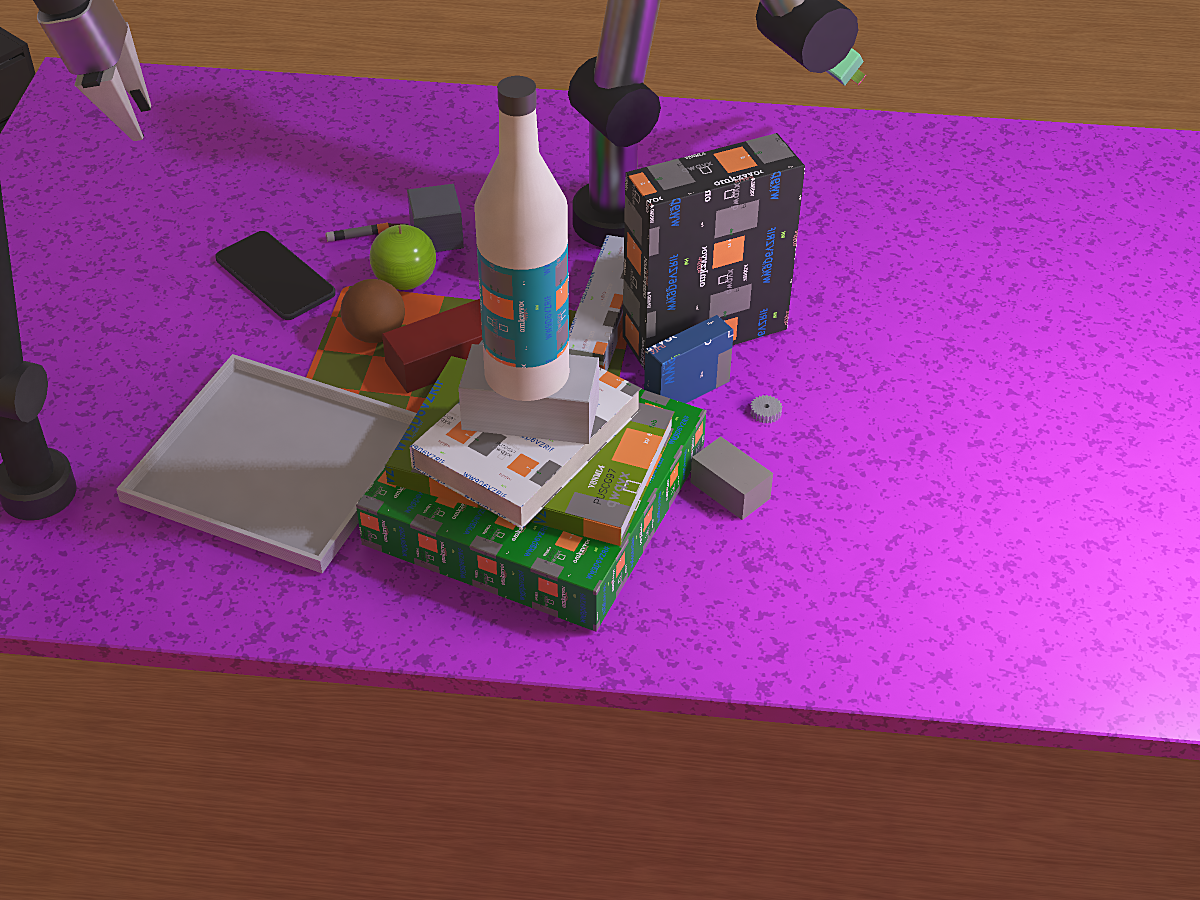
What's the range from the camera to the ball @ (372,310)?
approximately 5.8 ft

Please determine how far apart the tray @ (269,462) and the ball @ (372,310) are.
approximately 0.6 ft

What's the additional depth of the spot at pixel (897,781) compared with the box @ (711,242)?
approximately 2.2 ft

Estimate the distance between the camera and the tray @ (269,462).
approximately 5.5 ft

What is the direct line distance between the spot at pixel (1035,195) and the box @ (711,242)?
approximately 1.7 ft

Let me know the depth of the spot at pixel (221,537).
approximately 5.3 ft

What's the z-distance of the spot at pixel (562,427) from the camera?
approximately 5.0 ft

